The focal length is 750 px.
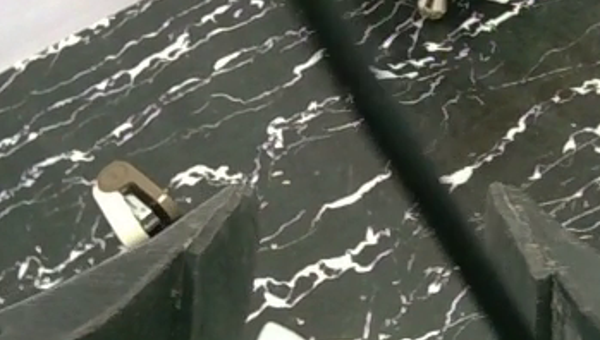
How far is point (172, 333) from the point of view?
9.3 centimetres

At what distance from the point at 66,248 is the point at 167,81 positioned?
166 mm

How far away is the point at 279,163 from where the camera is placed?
546 millimetres

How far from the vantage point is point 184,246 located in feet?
0.38

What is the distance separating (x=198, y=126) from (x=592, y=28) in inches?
12.45

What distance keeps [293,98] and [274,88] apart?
0.074ft

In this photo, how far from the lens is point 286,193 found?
0.53 metres

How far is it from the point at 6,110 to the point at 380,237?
37.0 centimetres

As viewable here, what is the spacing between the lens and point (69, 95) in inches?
26.18

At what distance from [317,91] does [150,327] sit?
0.50m

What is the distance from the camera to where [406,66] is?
0.58 m

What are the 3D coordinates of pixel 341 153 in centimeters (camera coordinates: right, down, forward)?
(3.1, -1.2, 53.6)

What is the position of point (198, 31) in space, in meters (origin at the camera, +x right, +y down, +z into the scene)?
(-0.088, -0.124, 0.678)

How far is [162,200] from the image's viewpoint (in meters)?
0.52

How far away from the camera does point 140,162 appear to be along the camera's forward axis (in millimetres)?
588

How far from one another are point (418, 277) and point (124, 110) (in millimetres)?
300

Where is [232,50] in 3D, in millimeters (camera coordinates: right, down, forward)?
(-55, -103, 648)

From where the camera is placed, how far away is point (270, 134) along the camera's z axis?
0.57 metres
